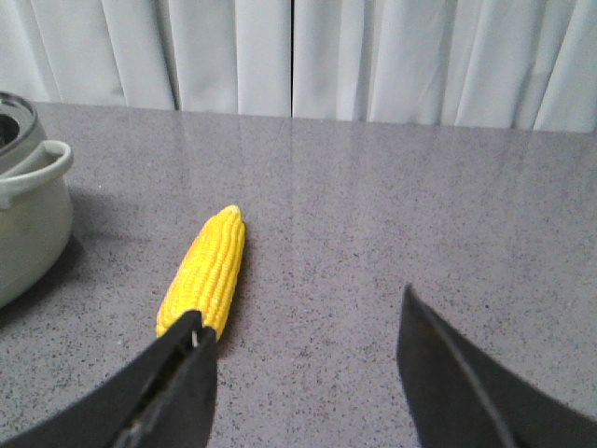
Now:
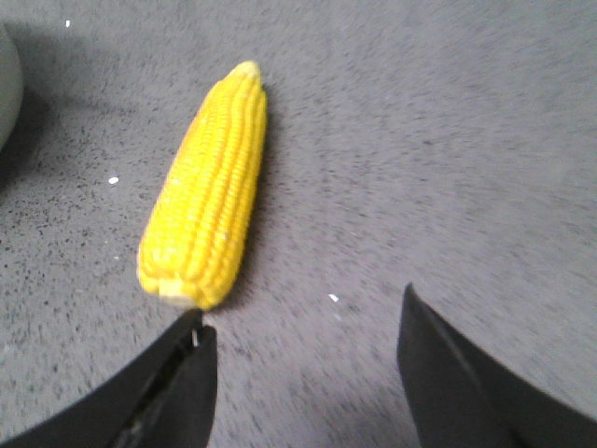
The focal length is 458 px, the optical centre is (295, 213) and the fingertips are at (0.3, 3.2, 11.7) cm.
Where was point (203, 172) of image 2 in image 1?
[203, 264]
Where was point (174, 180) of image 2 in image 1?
[184, 270]
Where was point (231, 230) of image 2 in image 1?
[221, 299]
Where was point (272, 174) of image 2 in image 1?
[248, 275]
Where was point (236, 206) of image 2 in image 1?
[224, 286]
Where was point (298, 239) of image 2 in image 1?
[265, 315]
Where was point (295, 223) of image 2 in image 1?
[264, 305]
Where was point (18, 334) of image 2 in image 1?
[62, 381]
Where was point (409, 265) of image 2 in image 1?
[343, 328]
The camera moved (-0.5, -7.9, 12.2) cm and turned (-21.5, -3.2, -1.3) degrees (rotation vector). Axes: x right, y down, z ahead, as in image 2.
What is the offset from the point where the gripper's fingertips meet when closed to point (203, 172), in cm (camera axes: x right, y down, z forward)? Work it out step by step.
Match in image 1: (203, 264)
Lens distortion: small
With the camera's turn undone = (203, 264) rotated by (21.5, 3.2, 1.3) degrees = (228, 87)
Disparity in y = 87 - 172 = -85 px
Pixels from centre = 87 - 213 = -126 px
Depth = (focal length × move down - pixels from centre × move ahead) / disparity = (458 × (-7.9) - (-126) × 12.2) / (-85) = (-3618.2 - (-1537.2)) / (-85) = -2081 / (-85) = 24.5 cm
Right of the camera = (x - centre x) × depth / focal length = (203 - 295) × 24.5 / 458 = -4.9 cm
Down from the camera = (y - centre y) × depth / focal length = (172 - 213) × 24.5 / 458 = -2.2 cm
Offset = (right, down, depth) - fingertips = (-4.9, -2.2, 24.5) - (0.3, 3.2, 11.7) = (-5.2, -5.4, 12.8) cm
Between the fingers? no
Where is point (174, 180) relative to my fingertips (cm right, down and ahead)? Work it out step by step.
Match in image 1: (184, 270)
Lens distortion: small
With the camera's turn undone = (184, 270) rotated by (21.5, 3.2, 1.3) degrees = (209, 93)
Disparity in y = 93 - 180 = -87 px
Pixels from centre = 93 - 213 = -120 px
Depth = (focal length × move down - pixels from centre × move ahead) / disparity = (458 × (-7.9) - (-120) × 12.2) / (-87) = (-3618.2 - (-1464)) / (-87) = -2154.2 / (-87) = 24.8 cm
Right of the camera = (x - centre x) × depth / focal length = (174 - 295) × 24.8 / 458 = -6.6 cm
Down from the camera = (y - centre y) × depth / focal length = (180 - 213) × 24.8 / 458 = -1.8 cm
Offset = (right, down, depth) - fingertips = (-6.6, -1.8, 24.8) - (0.3, 3.2, 11.7) = (-6.9, -5.0, 13.1) cm
Between the fingers? no
